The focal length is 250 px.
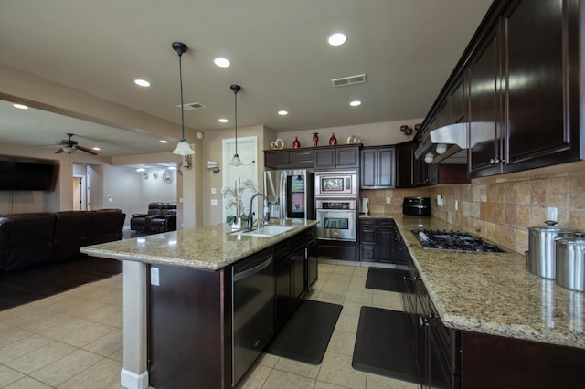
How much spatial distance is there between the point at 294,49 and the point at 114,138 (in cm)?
603

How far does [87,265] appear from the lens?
463cm

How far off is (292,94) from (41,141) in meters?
7.35

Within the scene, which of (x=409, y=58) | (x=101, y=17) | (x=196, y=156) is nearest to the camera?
(x=101, y=17)

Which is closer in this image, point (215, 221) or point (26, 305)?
point (26, 305)

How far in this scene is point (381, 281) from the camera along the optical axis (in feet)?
12.3

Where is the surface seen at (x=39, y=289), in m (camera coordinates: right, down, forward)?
(-3.56, 1.33, 3.46)

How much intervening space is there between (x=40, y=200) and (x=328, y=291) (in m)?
9.73

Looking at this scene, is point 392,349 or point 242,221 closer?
point 392,349

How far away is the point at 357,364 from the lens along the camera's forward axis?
76.8 inches

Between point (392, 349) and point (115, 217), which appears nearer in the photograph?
point (392, 349)

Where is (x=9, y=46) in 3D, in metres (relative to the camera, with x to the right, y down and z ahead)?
(-2.65, -1.39, 2.30)

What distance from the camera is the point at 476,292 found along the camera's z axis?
3.34 feet

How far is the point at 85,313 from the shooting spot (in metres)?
2.77

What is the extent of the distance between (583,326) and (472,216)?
6.53 feet

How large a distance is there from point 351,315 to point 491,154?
2143 mm

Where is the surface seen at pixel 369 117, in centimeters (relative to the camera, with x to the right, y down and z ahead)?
(145, -145, 462)

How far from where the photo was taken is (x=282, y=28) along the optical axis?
2.12 meters

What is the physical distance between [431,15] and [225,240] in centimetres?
250

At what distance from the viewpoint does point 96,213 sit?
5352mm

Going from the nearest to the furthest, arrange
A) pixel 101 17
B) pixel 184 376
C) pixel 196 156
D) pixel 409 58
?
1. pixel 184 376
2. pixel 101 17
3. pixel 409 58
4. pixel 196 156

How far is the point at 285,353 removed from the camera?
2.09 m

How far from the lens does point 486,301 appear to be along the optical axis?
0.93m
